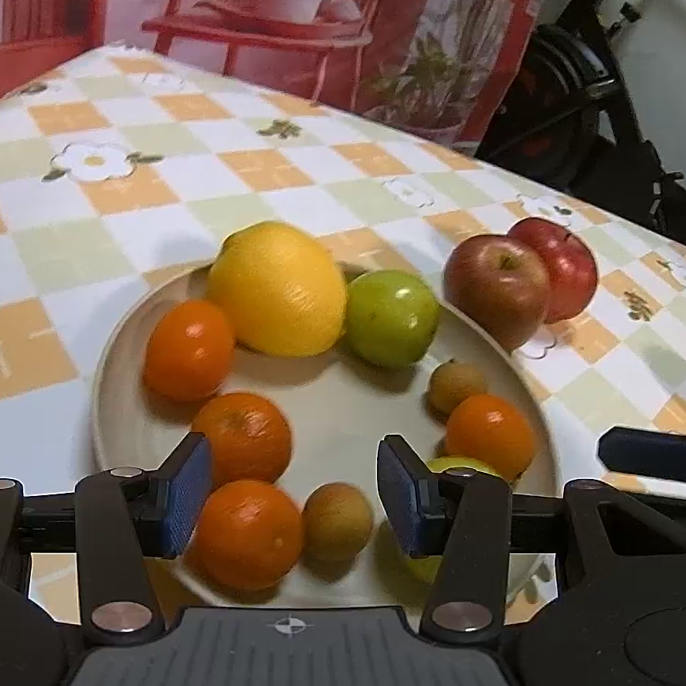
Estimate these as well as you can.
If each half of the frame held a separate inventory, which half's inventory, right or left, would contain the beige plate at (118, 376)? Left.
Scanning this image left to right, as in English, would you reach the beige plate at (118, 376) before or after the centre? Before.
